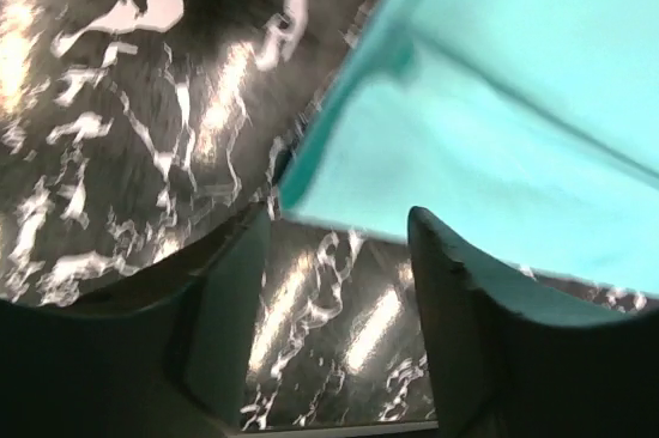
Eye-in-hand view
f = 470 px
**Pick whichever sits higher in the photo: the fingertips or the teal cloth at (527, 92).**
the teal cloth at (527, 92)

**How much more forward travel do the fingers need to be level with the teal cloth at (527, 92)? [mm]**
107 mm

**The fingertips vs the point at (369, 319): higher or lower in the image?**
higher

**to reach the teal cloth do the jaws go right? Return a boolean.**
true

